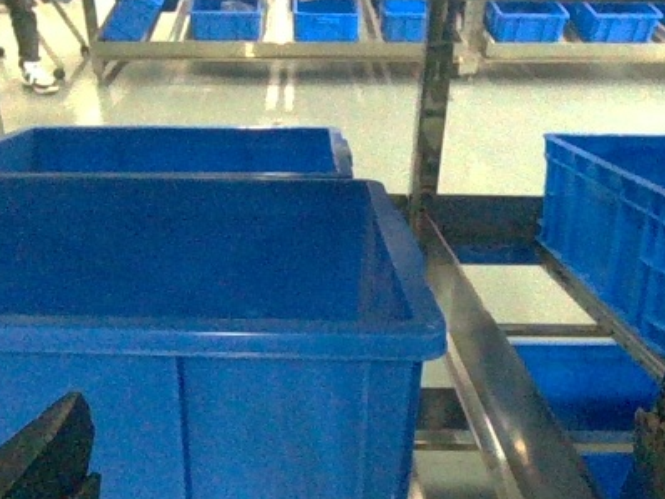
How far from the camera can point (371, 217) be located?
0.584m

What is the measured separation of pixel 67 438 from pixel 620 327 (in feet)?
2.500

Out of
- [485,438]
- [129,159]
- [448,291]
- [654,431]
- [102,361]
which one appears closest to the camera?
[654,431]

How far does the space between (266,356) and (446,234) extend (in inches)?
28.43

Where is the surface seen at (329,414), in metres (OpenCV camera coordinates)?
(-0.002, 0.089, 0.361)

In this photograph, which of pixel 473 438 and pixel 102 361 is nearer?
pixel 102 361

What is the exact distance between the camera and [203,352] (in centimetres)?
32.8

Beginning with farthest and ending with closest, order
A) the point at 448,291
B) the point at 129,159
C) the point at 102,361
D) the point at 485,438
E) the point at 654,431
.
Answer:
the point at 129,159 → the point at 448,291 → the point at 485,438 → the point at 102,361 → the point at 654,431

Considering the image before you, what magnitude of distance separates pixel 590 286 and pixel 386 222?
1.406 feet

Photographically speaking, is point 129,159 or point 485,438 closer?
point 485,438

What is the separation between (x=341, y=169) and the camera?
0.801m

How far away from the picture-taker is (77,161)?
968 mm

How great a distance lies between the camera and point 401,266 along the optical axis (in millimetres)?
435

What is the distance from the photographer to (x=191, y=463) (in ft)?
1.226

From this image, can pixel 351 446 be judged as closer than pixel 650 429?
No

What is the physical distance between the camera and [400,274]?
42.2 cm

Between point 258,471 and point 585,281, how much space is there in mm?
605

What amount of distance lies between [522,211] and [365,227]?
466 mm

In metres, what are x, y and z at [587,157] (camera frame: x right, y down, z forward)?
(0.314, -0.113, 0.841)

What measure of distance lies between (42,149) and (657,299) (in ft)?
2.688

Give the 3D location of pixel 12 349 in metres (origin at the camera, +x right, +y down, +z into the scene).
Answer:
(-0.157, 0.050, 0.327)

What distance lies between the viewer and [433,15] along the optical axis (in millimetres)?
895

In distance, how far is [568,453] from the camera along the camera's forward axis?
1.558 feet
